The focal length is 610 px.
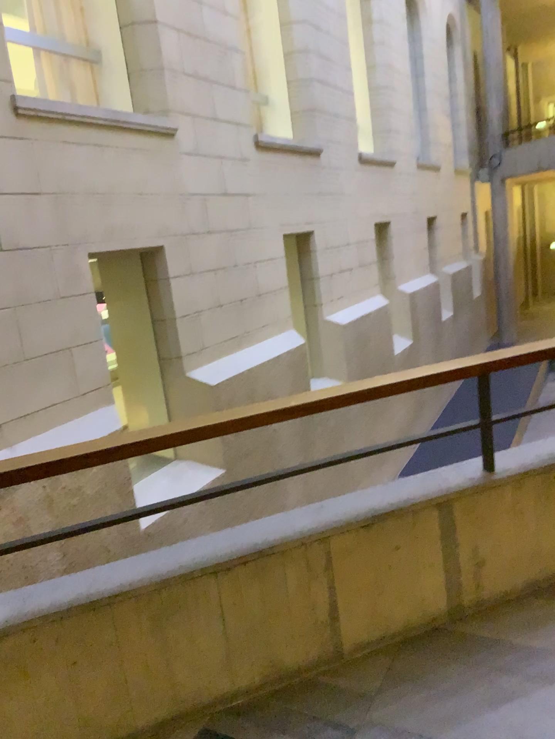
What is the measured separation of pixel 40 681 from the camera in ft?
5.82

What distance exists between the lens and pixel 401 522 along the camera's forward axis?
214 cm

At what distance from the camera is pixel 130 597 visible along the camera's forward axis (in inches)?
72.6

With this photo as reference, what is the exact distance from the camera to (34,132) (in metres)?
4.55

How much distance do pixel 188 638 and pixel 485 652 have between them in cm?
100

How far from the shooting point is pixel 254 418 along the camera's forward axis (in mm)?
1958

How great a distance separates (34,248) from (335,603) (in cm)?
367

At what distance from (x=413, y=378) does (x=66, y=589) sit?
131cm

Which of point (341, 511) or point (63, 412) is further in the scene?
point (63, 412)

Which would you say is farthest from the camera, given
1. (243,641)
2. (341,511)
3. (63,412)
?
(63,412)

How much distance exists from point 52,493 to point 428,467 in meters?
2.96

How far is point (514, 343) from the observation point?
92.4 inches

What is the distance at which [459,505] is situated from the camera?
2.22 m

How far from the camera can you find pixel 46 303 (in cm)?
472

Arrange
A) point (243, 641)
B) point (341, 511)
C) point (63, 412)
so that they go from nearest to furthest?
point (243, 641) → point (341, 511) → point (63, 412)

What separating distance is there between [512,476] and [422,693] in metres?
0.85

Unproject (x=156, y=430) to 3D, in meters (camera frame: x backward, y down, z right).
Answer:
(-1.89, 0.21, -0.37)

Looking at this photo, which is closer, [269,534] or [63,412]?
[269,534]

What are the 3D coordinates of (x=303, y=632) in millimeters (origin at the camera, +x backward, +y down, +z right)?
(-2059, 909, 91)

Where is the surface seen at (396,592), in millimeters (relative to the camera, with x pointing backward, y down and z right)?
(-2172, 816, 424)

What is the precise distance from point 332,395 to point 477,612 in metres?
1.03

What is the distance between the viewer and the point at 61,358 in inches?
190
